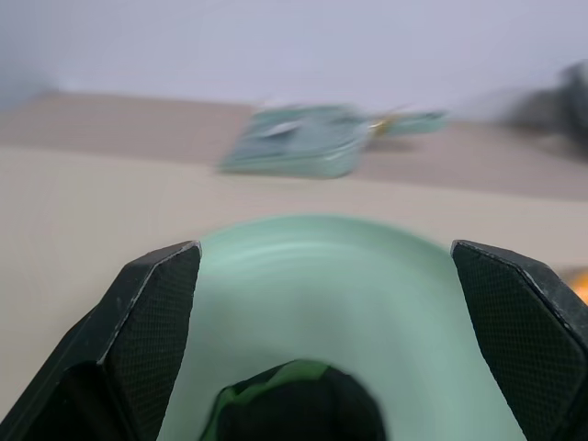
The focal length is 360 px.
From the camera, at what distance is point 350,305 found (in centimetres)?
19.0

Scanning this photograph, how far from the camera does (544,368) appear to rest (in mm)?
65

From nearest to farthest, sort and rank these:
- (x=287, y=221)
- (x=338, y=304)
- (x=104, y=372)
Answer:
(x=104, y=372) → (x=338, y=304) → (x=287, y=221)

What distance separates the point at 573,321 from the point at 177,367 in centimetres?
7.7

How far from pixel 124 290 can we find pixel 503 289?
7.7 cm

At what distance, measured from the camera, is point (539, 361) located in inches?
2.59

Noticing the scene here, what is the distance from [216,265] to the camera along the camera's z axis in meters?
0.203

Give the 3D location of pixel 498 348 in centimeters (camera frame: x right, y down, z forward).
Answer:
(4.5, 2.8, 8.0)

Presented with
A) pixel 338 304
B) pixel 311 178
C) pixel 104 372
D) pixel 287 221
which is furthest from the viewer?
pixel 311 178

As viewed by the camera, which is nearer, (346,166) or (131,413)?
(131,413)

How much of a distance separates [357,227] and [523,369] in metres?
0.159

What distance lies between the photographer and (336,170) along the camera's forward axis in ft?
1.048

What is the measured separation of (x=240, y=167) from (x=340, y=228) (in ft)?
0.430

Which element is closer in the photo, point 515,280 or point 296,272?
point 515,280

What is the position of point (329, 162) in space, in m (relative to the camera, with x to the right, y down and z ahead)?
(0.031, -0.053, 0.320)

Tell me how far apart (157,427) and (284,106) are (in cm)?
42.6

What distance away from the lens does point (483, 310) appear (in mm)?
85

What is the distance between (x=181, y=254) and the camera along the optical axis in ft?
0.286

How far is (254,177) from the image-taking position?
1.025 feet

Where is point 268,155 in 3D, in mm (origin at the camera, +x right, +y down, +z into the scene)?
(-24, -61, 333)

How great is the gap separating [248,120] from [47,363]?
0.391m

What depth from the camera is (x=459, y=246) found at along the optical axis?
0.316 feet

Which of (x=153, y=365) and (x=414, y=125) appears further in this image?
(x=414, y=125)
